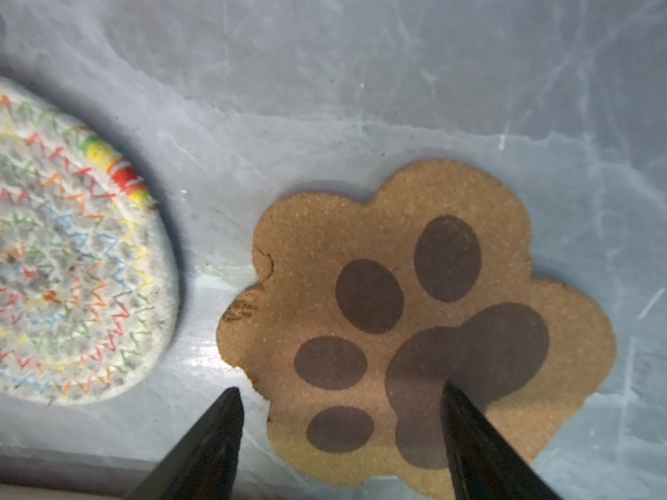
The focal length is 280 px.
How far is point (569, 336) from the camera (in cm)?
8.8
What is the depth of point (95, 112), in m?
0.09
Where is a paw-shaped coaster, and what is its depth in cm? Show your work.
Location: (388, 311)
Edge pixels: (270, 407), (530, 259)
Span in the image = √((530 - 270)² + (407 - 259)²) = 299 px
Physical span ≈ 9.8 cm
Distance = focal length × physical span / span in the image = 280 × 9.8 / 299 = 9.2 cm
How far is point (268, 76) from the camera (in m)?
0.08
